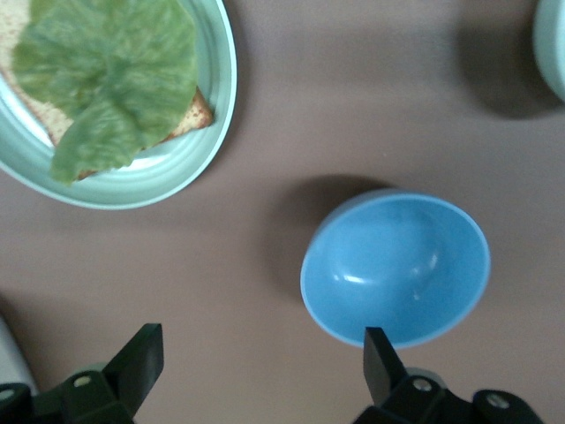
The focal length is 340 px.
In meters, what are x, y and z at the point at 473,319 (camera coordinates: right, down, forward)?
(0.185, 0.102, 0.333)

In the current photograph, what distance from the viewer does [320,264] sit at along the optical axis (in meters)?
0.276

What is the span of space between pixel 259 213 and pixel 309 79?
11.1 cm

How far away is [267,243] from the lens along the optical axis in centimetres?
29.9

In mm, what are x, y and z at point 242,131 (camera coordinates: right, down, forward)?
(-32, -64, 257)

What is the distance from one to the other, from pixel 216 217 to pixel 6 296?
228 millimetres

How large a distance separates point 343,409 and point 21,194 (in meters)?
0.390

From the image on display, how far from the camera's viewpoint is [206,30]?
0.697ft

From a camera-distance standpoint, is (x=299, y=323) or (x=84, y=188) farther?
(x=299, y=323)

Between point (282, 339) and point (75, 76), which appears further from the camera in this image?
point (282, 339)

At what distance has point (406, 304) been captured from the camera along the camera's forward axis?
0.290m

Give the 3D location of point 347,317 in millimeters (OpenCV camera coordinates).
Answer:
(52, 85, 286)

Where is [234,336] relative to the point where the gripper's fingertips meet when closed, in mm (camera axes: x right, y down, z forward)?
(-41, 60, 182)

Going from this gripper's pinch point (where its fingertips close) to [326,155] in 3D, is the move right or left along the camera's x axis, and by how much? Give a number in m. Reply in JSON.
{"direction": "right", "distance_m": 0.042}

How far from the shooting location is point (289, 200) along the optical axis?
282 millimetres

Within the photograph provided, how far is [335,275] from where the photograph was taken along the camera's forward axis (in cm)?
29.0

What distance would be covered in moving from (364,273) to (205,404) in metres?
0.250

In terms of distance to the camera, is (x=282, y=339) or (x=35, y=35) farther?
(x=282, y=339)

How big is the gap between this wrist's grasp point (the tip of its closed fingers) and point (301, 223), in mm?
141

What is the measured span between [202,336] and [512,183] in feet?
1.032

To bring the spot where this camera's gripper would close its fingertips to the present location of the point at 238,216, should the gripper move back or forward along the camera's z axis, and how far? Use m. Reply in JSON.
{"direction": "forward", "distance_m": 0.124}

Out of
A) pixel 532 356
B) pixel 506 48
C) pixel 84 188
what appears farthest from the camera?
pixel 532 356

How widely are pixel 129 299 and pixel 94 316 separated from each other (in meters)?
0.045

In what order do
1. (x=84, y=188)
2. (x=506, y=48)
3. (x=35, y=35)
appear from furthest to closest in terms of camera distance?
1. (x=84, y=188)
2. (x=506, y=48)
3. (x=35, y=35)

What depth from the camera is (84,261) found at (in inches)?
12.17

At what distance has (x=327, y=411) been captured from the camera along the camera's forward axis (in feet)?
1.292

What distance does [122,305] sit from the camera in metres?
0.331
